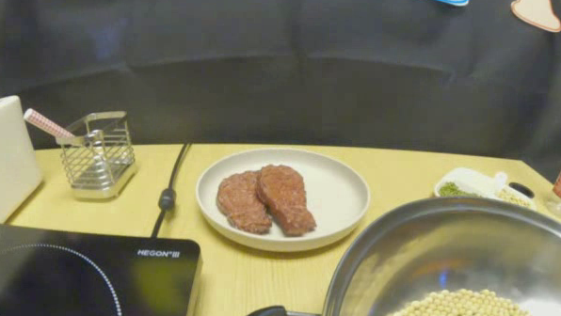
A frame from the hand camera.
Which is farther out, pixel <181, 50> or the pot at <488, 247>?
Pixel <181, 50>
Tell me which of pixel <515, 260> and pixel <295, 112> is more distant from the lens.
Pixel <295, 112>
Pixel <295, 112> is how far from the pot at <488, 247>? Use centimetres. Round it.
45 centimetres
What distance separates pixel <174, 183> from pixel <181, 50>? Use centimetres. Round it.
28 centimetres
How far is pixel <517, 68> away from pixel <515, 260>? Use centimetres. Round it.
61 centimetres
Distance of pixel <174, 183> from the lens? Use centimetres. Round it.
42 centimetres
